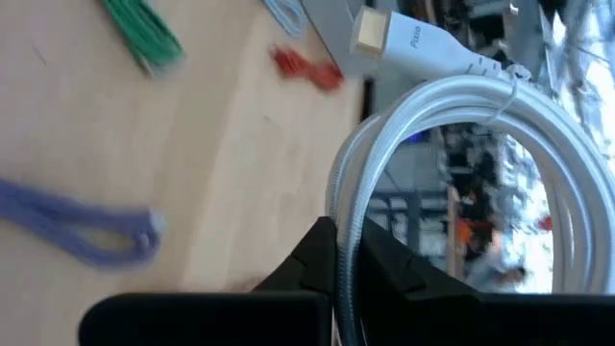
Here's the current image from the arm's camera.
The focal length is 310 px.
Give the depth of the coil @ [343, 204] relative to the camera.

9.3 centimetres

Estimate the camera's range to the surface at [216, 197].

26.3 centimetres

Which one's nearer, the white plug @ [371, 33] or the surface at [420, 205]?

the white plug @ [371, 33]

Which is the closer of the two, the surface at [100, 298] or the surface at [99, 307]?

the surface at [99, 307]

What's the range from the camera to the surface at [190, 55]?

24.0 centimetres

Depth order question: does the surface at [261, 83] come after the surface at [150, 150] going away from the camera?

yep

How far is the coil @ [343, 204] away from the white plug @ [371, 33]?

6.1 centimetres

